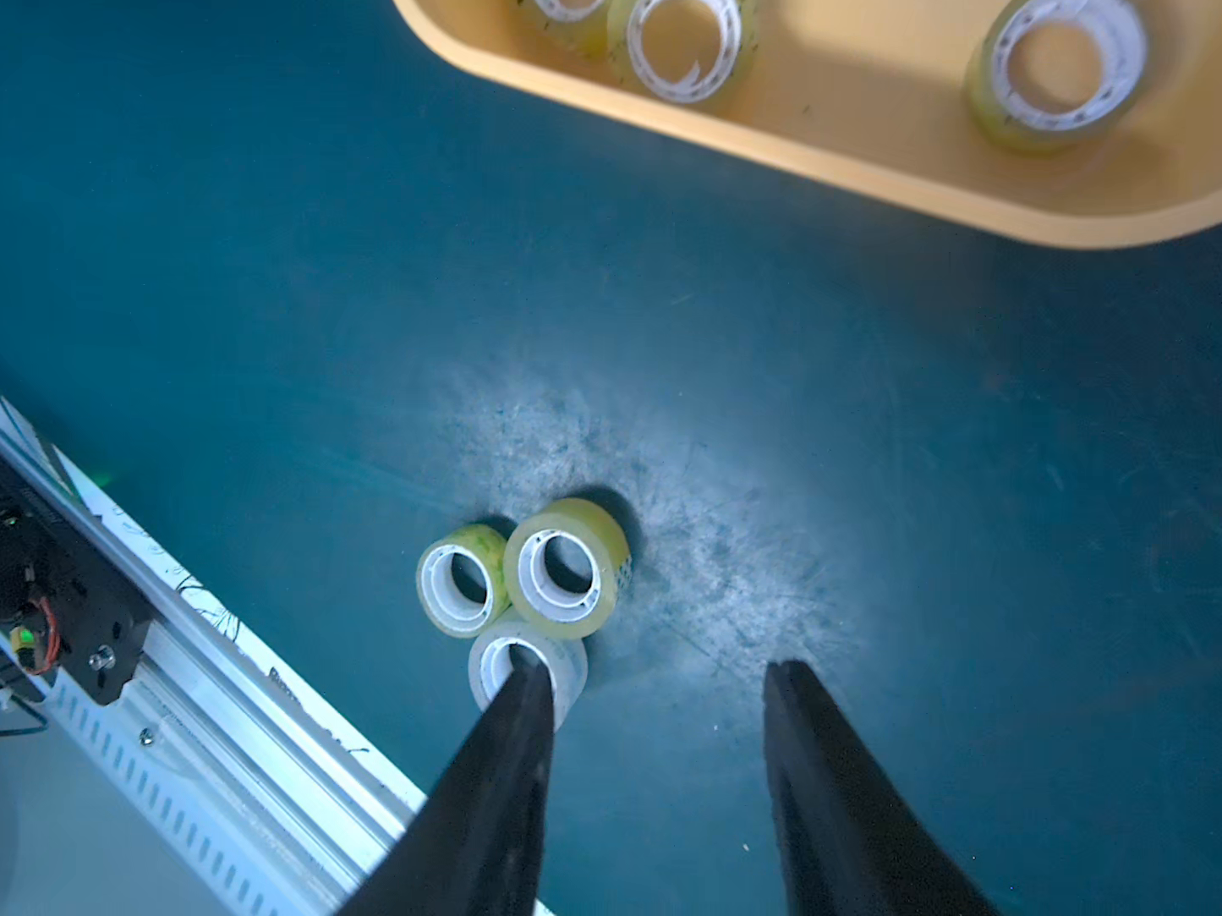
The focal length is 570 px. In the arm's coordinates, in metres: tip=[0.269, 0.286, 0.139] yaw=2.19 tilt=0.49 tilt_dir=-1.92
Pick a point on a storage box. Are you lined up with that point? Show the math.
Storage box: pixel (869, 30)
Where the gripper would land: (741, 516)
Offset right in the picture ≈ 0.041 m
Offset up in the picture ≈ 0.155 m
Picture right, in the arm's axes = (cos(yaw), sin(yaw)) = (cos(2.19), sin(2.19)) = (-0.580, 0.814)
Picture up, in the arm's axes = (-sin(yaw), cos(yaw)) = (-0.814, -0.580)
Move = offset right · picture right + offset up · picture up = 0.041 · (-0.580, 0.814) + 0.155 · (-0.814, -0.580) = (-0.150, -0.057) m
Goal = tip + move = (0.269, 0.286) + (-0.150, -0.057) = (0.119, 0.229) m
Distance to move = √((-0.150)² + (-0.057)²) = 0.160 m
Lined up (within 0.02 m)? 0.160 ≥ 0.02, so no
